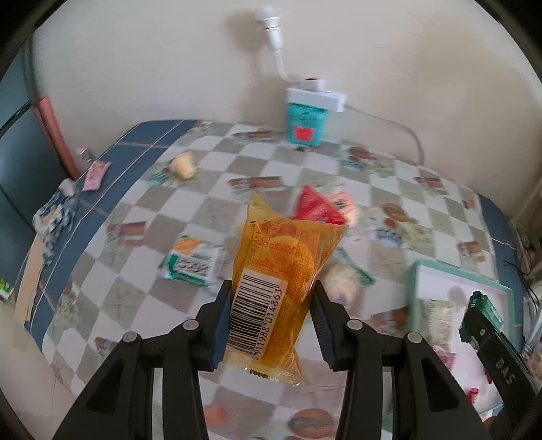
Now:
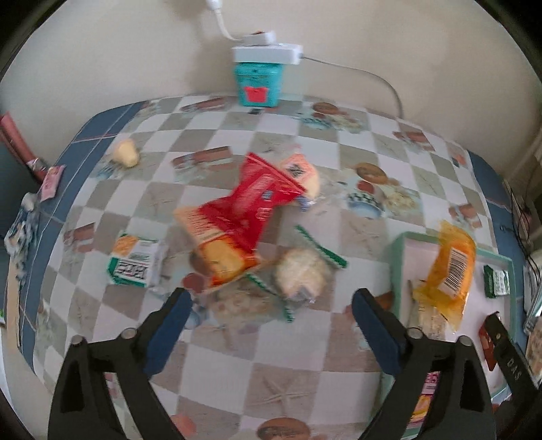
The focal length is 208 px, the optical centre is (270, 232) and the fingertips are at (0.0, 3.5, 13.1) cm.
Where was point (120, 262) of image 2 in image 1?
[180, 259]
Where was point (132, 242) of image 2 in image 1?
[195, 244]
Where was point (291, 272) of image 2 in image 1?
[334, 282]
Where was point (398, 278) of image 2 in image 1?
[412, 296]
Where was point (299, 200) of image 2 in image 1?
[343, 228]
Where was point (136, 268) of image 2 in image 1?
[198, 266]
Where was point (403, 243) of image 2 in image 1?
[418, 269]
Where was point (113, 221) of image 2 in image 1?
[167, 224]
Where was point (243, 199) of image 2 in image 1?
[303, 221]
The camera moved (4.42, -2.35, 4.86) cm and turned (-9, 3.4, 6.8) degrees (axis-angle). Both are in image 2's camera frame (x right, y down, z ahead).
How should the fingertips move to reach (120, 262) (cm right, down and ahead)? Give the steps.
Same point in image 1: (180, 259)
Lens distortion: too large to triangulate
Estimated depth ≈ 18.1 cm
Right of the camera ≈ -16.2 cm
Down from the camera ≈ 3.2 cm
Offset = (right, down, depth) − fingertips = (-16.2, 3.2, 18.1) − (0.0, 3.5, 13.1) = (-16.2, -0.3, 5.0) cm
Is that point where the fingertips would close? no
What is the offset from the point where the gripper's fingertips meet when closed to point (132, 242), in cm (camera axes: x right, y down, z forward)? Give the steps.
Same point in image 1: (195, 244)
Lens distortion: too large to triangulate
Estimated depth ≈ 19.4 cm
Right of the camera ≈ -15.3 cm
Down from the camera ≈ 1.1 cm
Offset = (right, down, depth) − fingertips = (-15.3, 1.1, 19.4) − (0.0, 3.5, 13.1) = (-15.3, -2.4, 6.3) cm
Is that point where the fingertips would close? no
